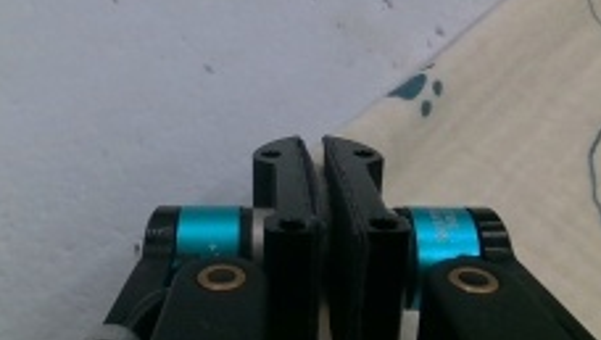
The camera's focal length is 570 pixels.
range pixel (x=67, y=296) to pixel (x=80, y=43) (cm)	6.2
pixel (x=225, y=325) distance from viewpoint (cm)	6.2
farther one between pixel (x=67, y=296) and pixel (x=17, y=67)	pixel (x=17, y=67)
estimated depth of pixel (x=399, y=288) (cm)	7.9
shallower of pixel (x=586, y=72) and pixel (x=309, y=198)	pixel (x=309, y=198)
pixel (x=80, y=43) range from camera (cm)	13.3
